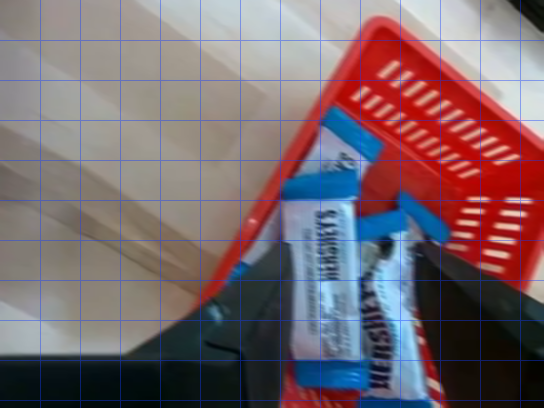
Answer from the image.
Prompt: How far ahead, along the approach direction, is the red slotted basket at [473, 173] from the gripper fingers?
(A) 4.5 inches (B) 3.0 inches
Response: (A)

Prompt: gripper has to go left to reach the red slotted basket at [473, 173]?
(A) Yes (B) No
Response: (B)

